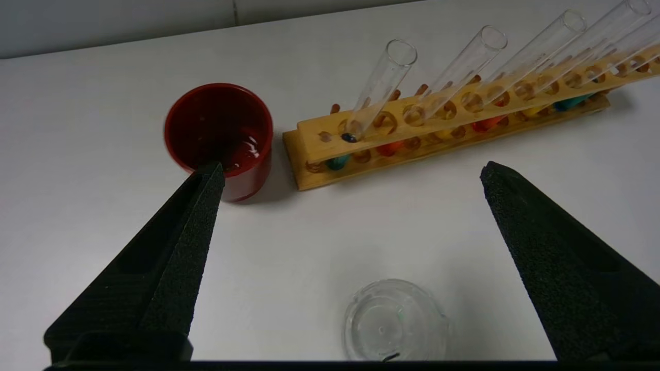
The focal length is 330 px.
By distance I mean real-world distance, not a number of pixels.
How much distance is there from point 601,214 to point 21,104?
641mm

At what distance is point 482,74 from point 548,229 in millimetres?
389

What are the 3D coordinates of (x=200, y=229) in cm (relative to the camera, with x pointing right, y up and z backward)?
(-3.8, -1.4, -10.1)

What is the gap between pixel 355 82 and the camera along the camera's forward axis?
392 millimetres

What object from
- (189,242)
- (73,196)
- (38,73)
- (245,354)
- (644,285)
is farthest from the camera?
(38,73)

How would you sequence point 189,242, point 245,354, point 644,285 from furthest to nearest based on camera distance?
point 245,354, point 189,242, point 644,285

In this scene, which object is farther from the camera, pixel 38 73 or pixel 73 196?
pixel 38 73

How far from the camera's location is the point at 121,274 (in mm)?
74

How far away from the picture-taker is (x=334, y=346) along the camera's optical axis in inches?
11.91

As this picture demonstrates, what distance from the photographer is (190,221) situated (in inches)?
3.63

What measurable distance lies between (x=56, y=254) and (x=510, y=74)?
426mm

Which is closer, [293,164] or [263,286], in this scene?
[263,286]

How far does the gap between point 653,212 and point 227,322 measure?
19.43 inches

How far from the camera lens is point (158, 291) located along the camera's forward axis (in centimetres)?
7.2

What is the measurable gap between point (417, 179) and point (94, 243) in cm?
32.6

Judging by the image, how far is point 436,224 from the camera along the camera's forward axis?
1.155ft

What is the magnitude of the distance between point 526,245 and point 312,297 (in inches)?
9.70

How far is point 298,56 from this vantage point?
1.290 ft

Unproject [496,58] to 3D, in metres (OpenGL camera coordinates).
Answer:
(0.221, 0.162, -0.430)

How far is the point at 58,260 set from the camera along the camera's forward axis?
0.30 m

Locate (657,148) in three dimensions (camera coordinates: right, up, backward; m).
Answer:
(0.421, 0.044, -0.421)

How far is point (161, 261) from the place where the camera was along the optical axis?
0.08m

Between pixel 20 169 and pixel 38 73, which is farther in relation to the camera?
pixel 38 73
